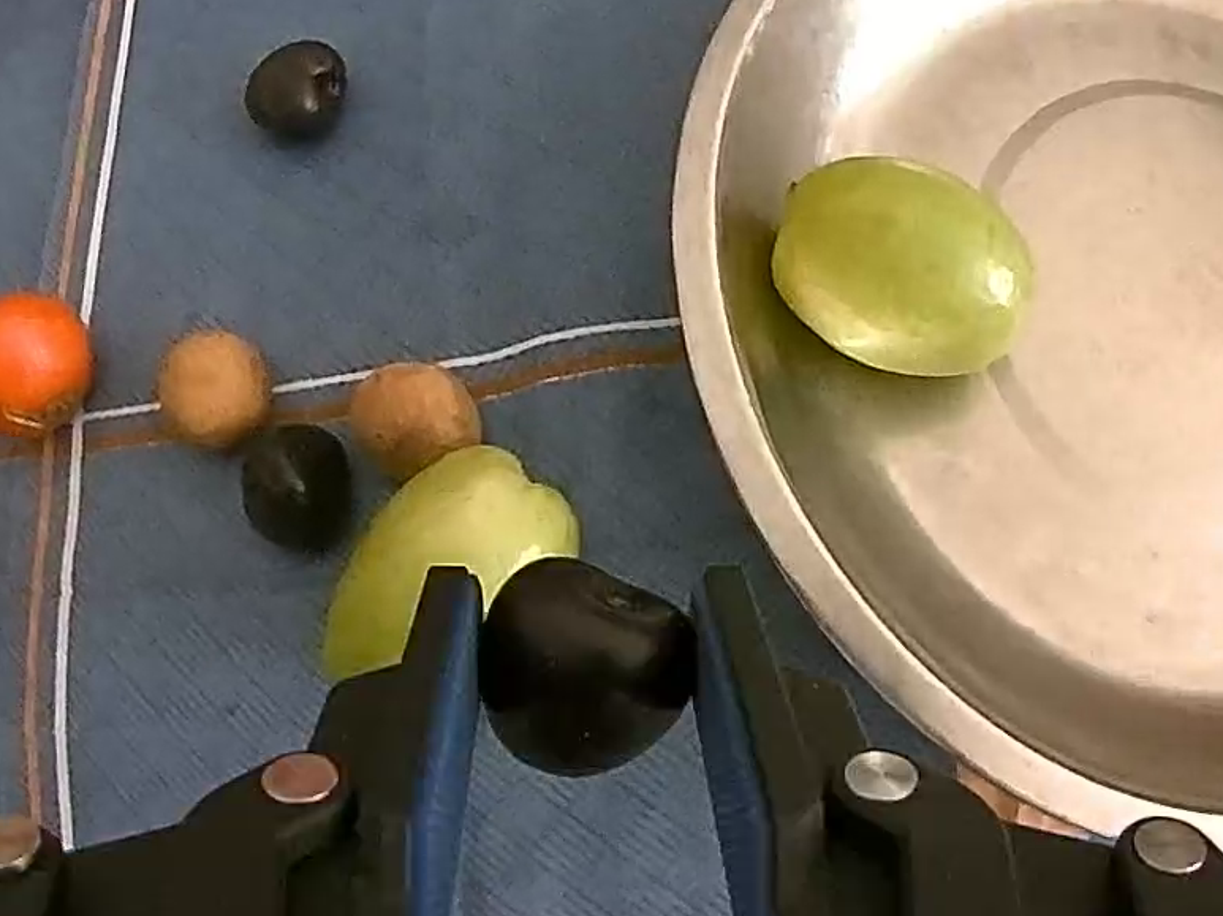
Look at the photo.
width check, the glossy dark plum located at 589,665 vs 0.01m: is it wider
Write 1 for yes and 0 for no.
1

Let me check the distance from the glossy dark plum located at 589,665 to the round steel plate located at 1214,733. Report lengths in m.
0.127m

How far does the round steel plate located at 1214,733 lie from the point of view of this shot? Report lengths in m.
0.141m

